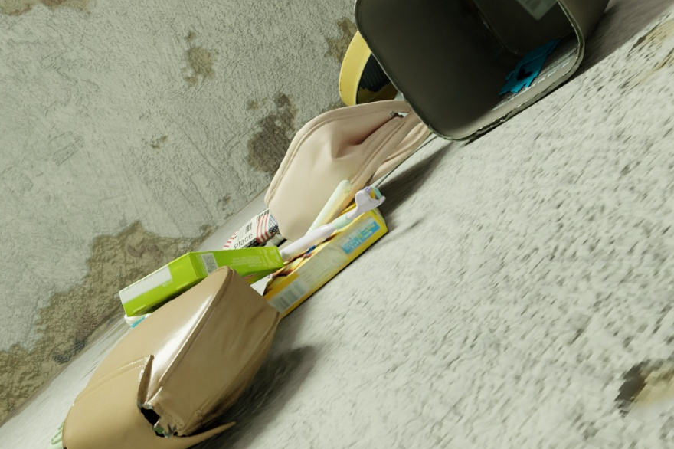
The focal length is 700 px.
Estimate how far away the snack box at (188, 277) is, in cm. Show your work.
Edges: (119, 297), (279, 250)
Physical size ≈ 15.8 cm
Size in pixels = √((279 - 119)² + (297 - 250)²) = 167 px
Depth = focal length · physical size / size in pixels = 700 · 15.8 / 167 = 66.2 cm
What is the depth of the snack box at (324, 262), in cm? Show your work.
Edges: (269, 304), (381, 213)
Physical size ≈ 14.6 cm
Size in pixels = √((381 - 269)² + (304 - 213)²) = 144 px
Depth = focal length · physical size / size in pixels = 700 · 14.6 / 144 = 71.0 cm
